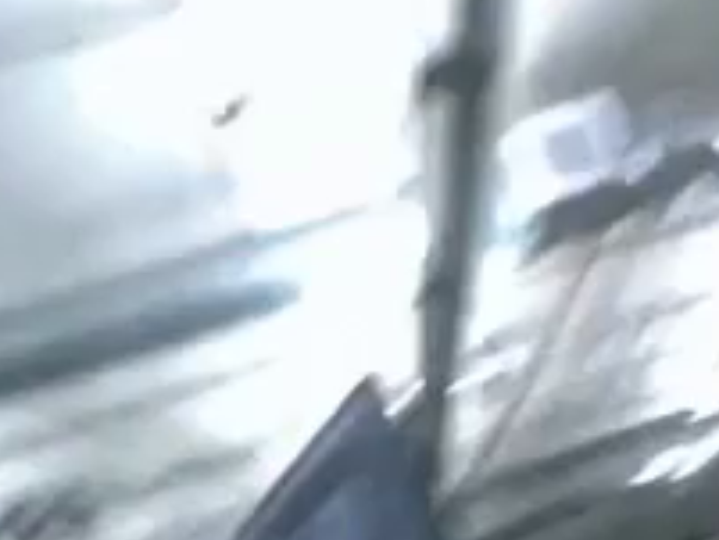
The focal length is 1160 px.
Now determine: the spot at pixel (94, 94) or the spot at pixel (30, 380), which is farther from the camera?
the spot at pixel (30, 380)

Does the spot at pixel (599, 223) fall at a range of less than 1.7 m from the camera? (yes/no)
no

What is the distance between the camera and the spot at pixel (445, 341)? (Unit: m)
4.50 m

